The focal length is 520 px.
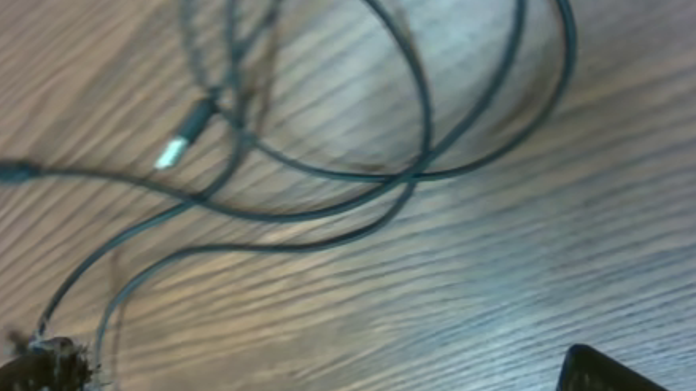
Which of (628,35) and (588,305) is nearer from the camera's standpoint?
(628,35)

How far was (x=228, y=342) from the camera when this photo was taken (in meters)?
0.283

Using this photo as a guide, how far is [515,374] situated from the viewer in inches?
9.52

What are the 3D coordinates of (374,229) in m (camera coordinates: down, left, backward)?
(0.015, -0.012, -0.235)

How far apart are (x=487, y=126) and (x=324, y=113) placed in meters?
0.069

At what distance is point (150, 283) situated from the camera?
0.938ft

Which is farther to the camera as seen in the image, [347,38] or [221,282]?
[221,282]

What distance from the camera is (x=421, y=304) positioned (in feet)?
0.799

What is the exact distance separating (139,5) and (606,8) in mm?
198

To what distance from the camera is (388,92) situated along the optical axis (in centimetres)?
21.6

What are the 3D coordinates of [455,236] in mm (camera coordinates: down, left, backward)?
(18, -47, -228)

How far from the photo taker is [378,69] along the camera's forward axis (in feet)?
0.702

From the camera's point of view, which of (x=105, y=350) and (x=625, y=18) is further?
(x=105, y=350)

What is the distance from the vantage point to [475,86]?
0.676 ft

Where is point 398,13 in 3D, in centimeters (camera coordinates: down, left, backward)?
(-7.3, -2.0, -20.5)

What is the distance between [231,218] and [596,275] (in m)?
0.168

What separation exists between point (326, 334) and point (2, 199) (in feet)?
0.686

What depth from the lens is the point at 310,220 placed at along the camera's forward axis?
24.5 centimetres

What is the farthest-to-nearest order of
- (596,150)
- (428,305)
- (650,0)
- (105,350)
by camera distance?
(105,350)
(428,305)
(596,150)
(650,0)

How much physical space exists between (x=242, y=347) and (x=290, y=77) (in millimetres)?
150

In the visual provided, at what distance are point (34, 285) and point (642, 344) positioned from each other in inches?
13.03

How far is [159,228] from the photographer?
0.892ft

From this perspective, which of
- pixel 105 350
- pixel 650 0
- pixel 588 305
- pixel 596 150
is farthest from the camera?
pixel 105 350
